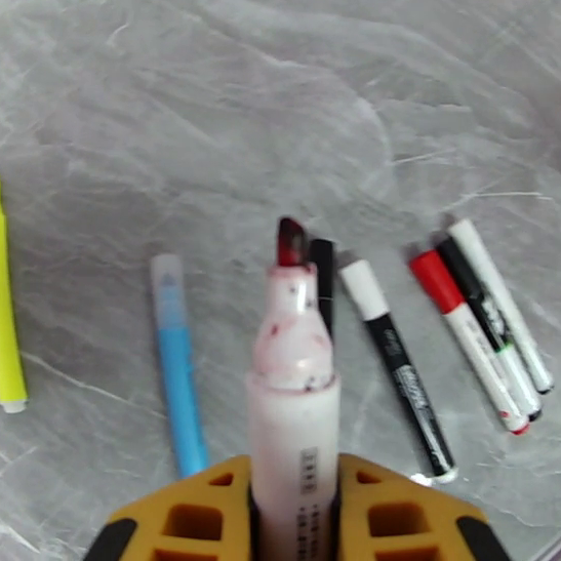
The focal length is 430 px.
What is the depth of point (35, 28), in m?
0.21
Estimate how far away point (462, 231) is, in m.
0.26
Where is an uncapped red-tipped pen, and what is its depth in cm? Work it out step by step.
Pixel: (292, 388)
Edges: (247, 390), (339, 390)
Size in pixels = 339 − 247 = 92 px
True size ≈ 1.4 cm
Depth = focal length × true size ÷ size in pixels = 430 × 1.4 ÷ 92 = 6.5 cm
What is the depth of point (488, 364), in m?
0.24
